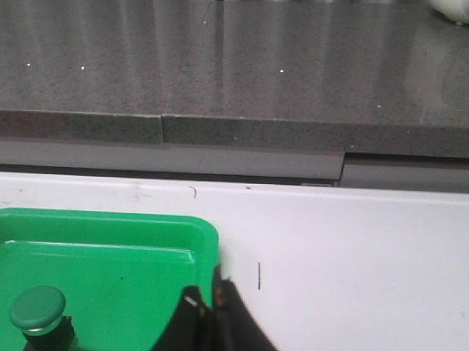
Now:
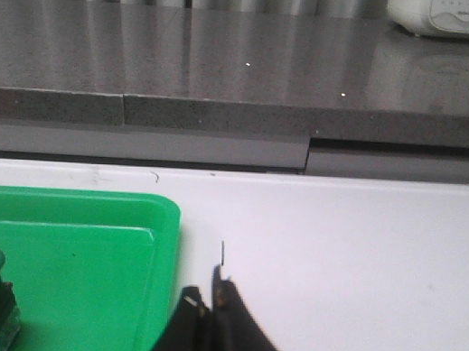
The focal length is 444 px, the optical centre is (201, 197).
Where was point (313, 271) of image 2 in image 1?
[347, 293]
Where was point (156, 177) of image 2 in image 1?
[194, 191]
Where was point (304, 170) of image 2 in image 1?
[338, 182]
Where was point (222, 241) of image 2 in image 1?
[259, 262]
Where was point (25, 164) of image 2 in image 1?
[72, 180]
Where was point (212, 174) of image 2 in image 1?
[248, 188]
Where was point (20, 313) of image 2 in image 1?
[78, 341]
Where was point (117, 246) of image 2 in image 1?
[160, 268]
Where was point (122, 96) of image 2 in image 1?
[160, 117]
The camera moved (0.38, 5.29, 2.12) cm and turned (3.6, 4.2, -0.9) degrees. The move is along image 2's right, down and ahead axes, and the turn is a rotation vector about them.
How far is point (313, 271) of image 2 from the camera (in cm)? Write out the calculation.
Same point in image 1: (347, 293)
Lens distortion: small
Without the rotation = (347, 293) rotated by (-3.6, -4.2, 0.9) degrees = (312, 322)
Parallax in y = 322 - 271 = 51 px
Pixels from centre = 322 - 197 = 125 px
Depth = (focal length * move down - pixels from centre * move ahead) / parallax = (444 * 5.29 - 125 * 2.12) / 51 = (2348.76 - 265) / 51 = 2083.76 / 51 = 40.9 cm
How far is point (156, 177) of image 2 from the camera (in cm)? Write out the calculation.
Same point in image 1: (194, 191)
Lens distortion: small
Without the rotation = (194, 191) rotated by (-3.6, -4.2, 0.9) degrees = (161, 219)
Parallax in y = 219 - 177 = 42 px
Pixels from centre = 219 - 197 = 22 px
Depth = (focal length * move down - pixels from centre * move ahead) / parallax = (444 * 5.29 - 22 * 2.12) / 42 = (2348.76 - 46.64) / 42 = 2302.12 / 42 = 54.8 cm
